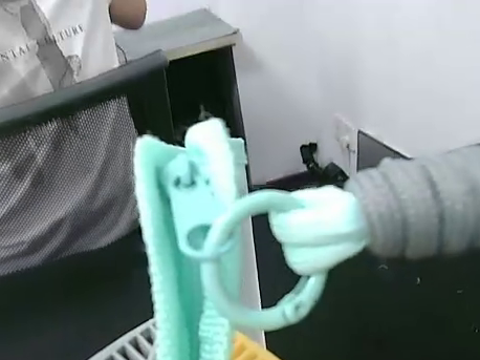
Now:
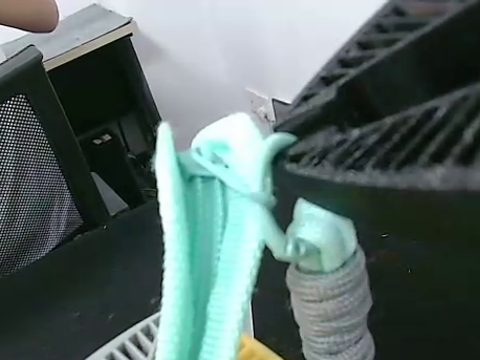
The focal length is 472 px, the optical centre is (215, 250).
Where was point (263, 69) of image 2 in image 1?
[356, 100]
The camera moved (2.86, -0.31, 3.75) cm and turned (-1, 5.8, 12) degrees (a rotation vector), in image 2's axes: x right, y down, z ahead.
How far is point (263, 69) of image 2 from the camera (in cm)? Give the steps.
Same point in image 1: (356, 100)
Lens distortion: small
Without the rotation = (356, 100) rotated by (1, -5.8, -12) degrees = (272, 73)
Shift in x = 272 − 263 = 9 px, too small to triangulate
Depth by eye ≈ 134.2 cm
